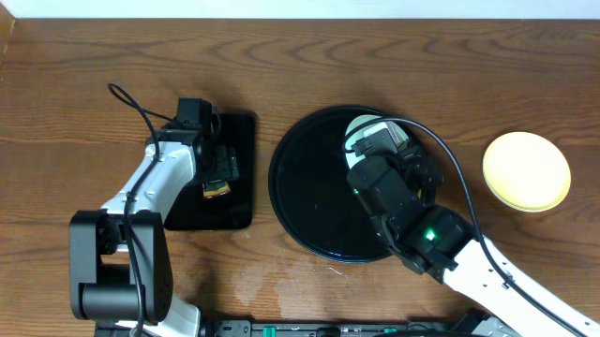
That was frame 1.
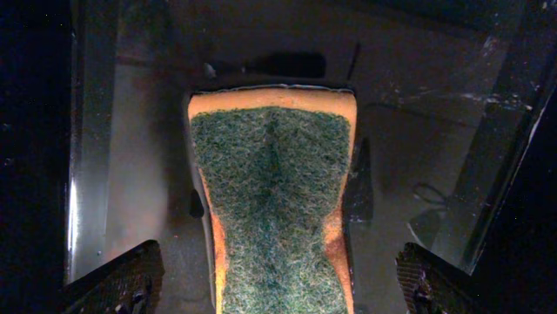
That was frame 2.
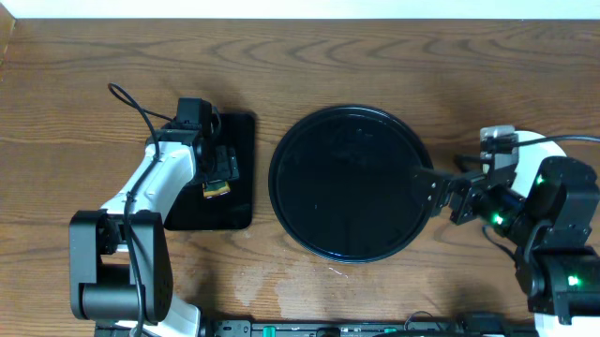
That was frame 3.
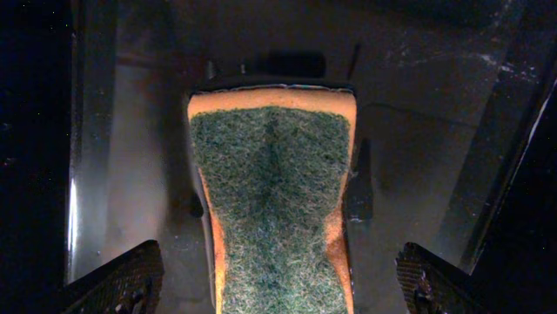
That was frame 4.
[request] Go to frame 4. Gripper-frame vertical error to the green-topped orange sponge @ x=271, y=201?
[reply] 2cm up
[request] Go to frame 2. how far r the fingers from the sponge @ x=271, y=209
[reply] Approx. 2cm
